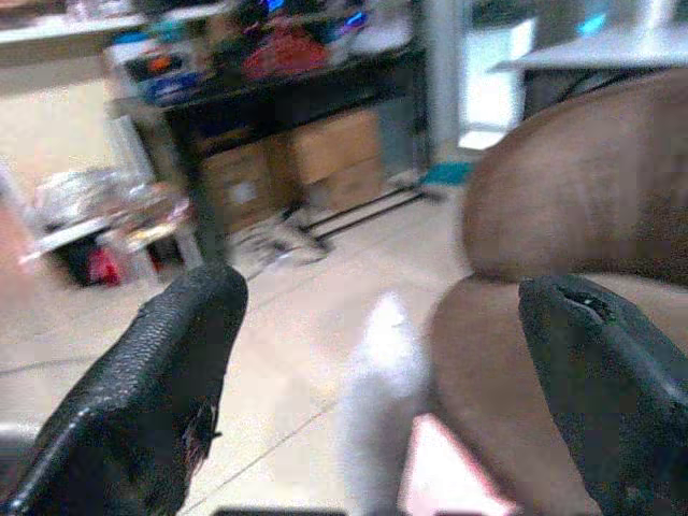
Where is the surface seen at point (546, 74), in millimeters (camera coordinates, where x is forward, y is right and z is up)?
(1110, 511, 472)

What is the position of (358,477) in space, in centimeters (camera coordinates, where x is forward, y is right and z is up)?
(83.5, 2.1, -42.2)

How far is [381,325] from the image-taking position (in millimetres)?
813

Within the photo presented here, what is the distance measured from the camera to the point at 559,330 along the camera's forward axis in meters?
0.08

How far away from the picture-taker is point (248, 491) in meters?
0.97

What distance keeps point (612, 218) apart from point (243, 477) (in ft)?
3.18

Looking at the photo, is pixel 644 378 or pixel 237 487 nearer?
pixel 644 378

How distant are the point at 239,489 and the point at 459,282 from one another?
0.68 meters

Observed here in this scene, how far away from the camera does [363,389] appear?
0.76m

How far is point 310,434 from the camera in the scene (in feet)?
3.56

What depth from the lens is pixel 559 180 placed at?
83.1 cm

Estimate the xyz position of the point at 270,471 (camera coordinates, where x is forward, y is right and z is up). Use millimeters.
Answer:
(1011, -179, -496)

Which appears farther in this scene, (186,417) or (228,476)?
(228,476)

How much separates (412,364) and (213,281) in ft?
2.28

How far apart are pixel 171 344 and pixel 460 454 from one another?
670 millimetres

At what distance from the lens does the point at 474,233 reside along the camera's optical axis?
0.86 metres

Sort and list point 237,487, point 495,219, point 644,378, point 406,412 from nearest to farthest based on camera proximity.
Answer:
point 644,378, point 406,412, point 495,219, point 237,487

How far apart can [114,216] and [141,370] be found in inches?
70.05

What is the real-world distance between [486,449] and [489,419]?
4.3 centimetres

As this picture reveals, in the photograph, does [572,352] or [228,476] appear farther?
[228,476]

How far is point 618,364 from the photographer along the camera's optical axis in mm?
68

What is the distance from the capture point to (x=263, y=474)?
100.5 cm

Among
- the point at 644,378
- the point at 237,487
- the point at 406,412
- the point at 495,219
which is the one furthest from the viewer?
the point at 237,487
